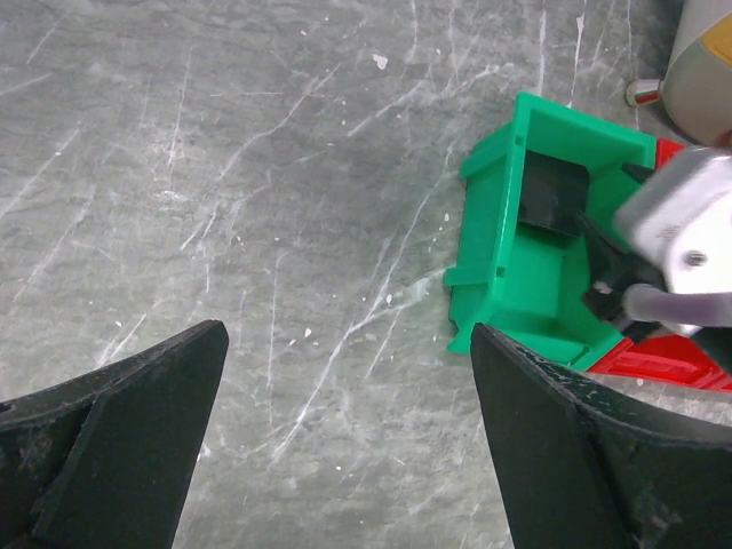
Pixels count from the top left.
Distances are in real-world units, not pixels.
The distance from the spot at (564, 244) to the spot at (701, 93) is 16 centimetres.
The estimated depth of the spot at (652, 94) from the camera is 40 centimetres.
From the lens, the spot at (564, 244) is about 39 centimetres away.
